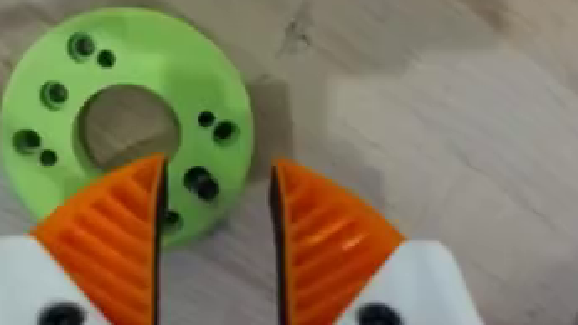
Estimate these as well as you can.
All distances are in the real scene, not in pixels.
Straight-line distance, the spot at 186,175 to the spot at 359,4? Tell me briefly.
I get 9.1 centimeters.
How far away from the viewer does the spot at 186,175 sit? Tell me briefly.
It's roughly 21.8 centimeters from the lens.
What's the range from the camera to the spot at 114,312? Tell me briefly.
Somewhere near 13.3 centimeters.
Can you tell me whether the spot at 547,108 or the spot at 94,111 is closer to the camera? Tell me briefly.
Closer: the spot at 94,111
